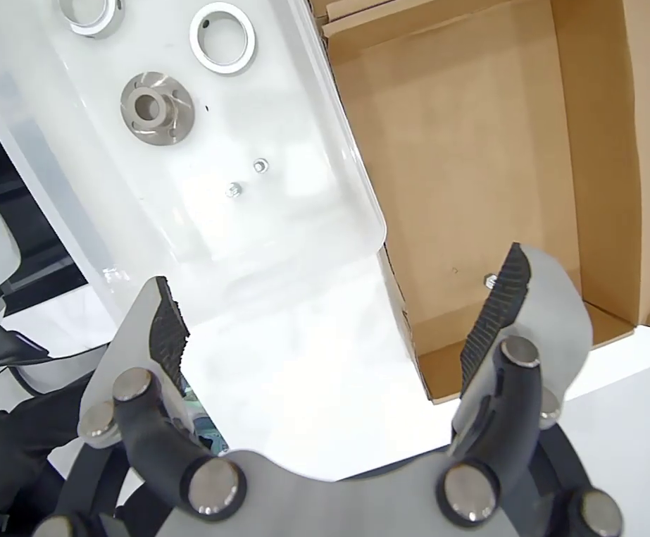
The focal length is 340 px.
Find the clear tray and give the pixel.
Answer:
(341, 131)

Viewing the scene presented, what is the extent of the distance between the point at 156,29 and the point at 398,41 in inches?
7.57

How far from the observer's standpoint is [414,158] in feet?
0.979

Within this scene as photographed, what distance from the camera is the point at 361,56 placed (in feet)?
0.885

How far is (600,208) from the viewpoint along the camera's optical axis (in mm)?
291

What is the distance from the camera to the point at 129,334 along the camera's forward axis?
97 millimetres

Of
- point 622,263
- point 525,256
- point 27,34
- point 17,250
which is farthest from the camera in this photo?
point 17,250

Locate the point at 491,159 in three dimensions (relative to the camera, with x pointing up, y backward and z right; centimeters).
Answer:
(10.1, -30.0, 15.2)

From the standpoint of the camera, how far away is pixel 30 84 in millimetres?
240

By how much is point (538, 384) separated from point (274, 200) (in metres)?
0.272

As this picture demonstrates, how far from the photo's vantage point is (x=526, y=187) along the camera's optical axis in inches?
12.18

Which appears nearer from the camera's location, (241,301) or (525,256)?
(525,256)

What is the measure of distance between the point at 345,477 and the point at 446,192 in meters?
0.375

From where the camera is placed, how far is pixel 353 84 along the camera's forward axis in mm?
277

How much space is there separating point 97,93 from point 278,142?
14.9cm

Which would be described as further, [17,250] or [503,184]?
[17,250]

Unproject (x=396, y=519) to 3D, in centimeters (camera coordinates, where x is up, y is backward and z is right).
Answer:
(-4.1, -5.4, 1.1)

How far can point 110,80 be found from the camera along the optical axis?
0.274 m
